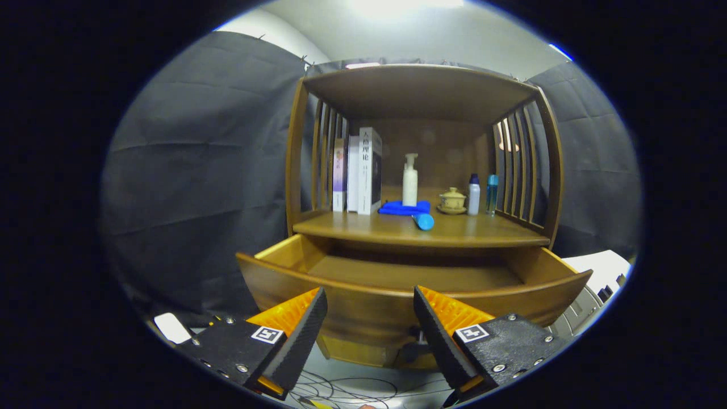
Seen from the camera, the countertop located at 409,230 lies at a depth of 0.353 meters.
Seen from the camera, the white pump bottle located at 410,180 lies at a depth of 0.530 meters.
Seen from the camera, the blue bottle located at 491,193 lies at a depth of 0.492 meters.
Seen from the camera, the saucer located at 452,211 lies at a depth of 0.501 meters.
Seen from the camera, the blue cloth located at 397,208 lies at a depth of 0.514 meters.
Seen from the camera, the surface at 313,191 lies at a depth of 0.446 meters.
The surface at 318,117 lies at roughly 0.402 meters from the camera.
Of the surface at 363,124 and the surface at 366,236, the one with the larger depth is the surface at 363,124.
